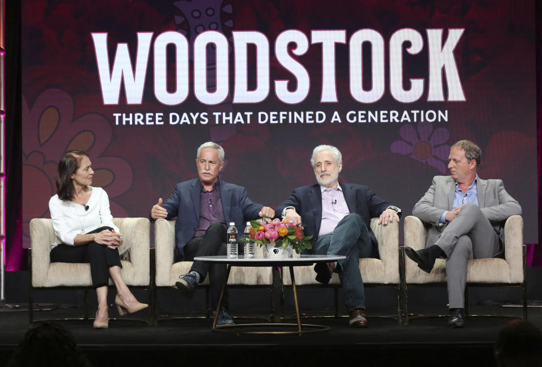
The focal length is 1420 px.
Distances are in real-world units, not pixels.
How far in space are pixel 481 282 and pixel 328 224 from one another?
1251 mm

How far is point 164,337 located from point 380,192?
14.1ft

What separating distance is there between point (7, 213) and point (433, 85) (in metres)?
3.74

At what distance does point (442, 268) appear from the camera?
8398mm

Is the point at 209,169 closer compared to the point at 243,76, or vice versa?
the point at 209,169

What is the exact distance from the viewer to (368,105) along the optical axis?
11.3 m

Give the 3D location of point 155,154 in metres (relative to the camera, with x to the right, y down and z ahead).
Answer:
(-0.92, -0.23, 11.30)

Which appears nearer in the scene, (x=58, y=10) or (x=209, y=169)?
(x=209, y=169)

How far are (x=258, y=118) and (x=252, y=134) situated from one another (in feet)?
0.46

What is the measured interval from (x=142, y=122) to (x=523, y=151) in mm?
3020

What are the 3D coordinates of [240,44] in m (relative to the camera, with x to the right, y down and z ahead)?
(-0.24, -1.11, 11.31)

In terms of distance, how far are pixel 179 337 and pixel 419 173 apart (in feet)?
14.4

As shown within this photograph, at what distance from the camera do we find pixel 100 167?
11.3 metres

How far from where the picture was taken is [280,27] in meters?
11.3

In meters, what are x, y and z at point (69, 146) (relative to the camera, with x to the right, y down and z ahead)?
(-1.61, -0.29, 11.33)

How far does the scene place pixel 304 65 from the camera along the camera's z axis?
11344 millimetres

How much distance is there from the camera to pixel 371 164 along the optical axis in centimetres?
1123

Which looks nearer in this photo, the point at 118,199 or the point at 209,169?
the point at 209,169

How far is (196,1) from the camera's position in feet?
37.2

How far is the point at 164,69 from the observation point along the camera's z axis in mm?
11359

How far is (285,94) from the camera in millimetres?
11312
